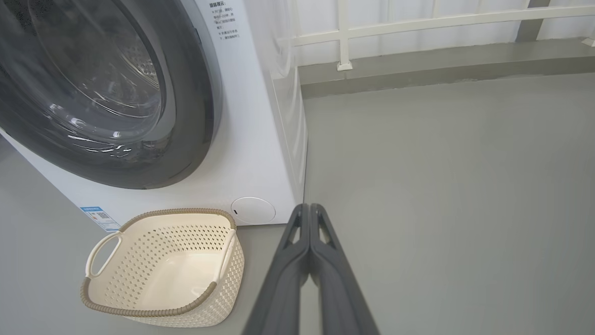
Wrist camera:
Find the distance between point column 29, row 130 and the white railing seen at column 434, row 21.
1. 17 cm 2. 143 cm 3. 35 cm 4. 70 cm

2.

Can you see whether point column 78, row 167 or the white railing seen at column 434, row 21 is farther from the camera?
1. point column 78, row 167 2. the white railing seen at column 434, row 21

2.

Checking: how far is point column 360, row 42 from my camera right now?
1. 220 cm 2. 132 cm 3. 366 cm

2.

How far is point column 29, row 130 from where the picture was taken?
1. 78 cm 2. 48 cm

2.

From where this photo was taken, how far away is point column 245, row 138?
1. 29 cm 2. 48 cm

2.

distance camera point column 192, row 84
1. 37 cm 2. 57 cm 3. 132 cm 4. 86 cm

1.

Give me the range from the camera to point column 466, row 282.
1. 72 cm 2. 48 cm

2.

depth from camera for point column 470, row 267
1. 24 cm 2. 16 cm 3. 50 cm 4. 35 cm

3.

